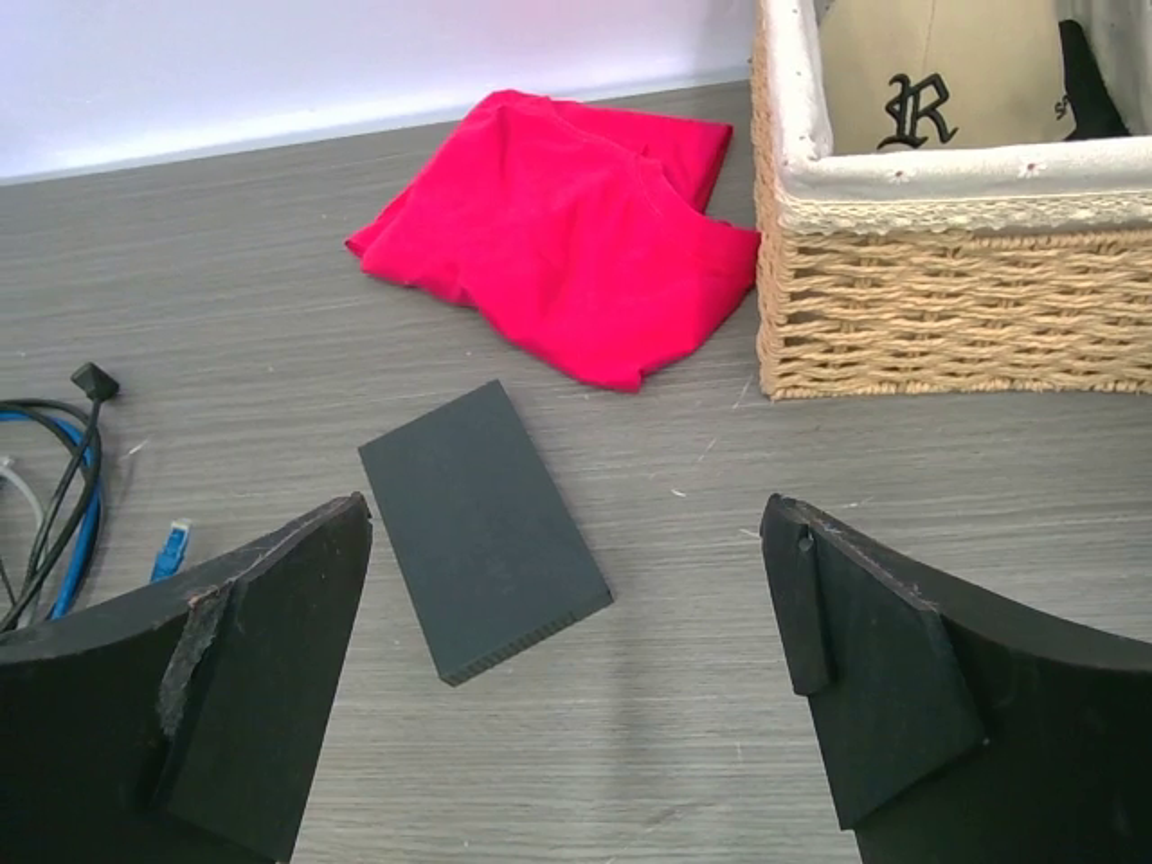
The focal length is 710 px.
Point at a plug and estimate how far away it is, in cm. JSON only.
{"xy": [101, 387], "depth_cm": 52.0}
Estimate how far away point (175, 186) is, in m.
0.656
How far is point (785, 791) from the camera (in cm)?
33.1
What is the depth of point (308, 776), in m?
0.117
